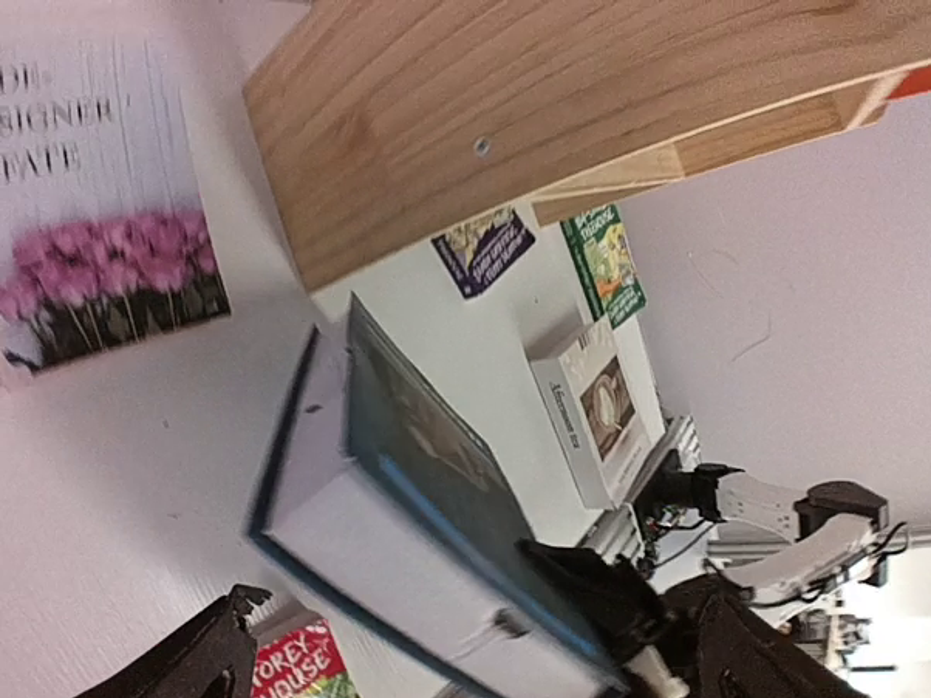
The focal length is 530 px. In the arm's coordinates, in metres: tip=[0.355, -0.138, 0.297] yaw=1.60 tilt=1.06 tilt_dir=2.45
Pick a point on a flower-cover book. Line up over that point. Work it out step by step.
Flower-cover book: pixel (109, 262)
Spot straight below the gripper: (131, 524)
Gap right in the image: about -0.047 m
Gap up in the image: about 0.153 m
Image right, in the arm's axes = (cos(yaw), sin(yaw)) = (cos(1.60), sin(1.60)) = (-0.029, 1.000)
Image up, in the arm's axes = (-sin(yaw), cos(yaw)) = (-1.000, -0.029)
Move = gap right * image right + gap up * image up = -0.047 * (-0.029, 1.000) + 0.153 * (-1.000, -0.029) = (-0.152, -0.051) m
Target = tip + move = (0.355, -0.138) + (-0.152, -0.051) = (0.203, -0.189) m
Length of the move = sqrt((-0.152)^2 + (-0.051)^2) = 0.160 m
Lined up before the move (within 0.02 m)? 0.160 >= 0.02, so no
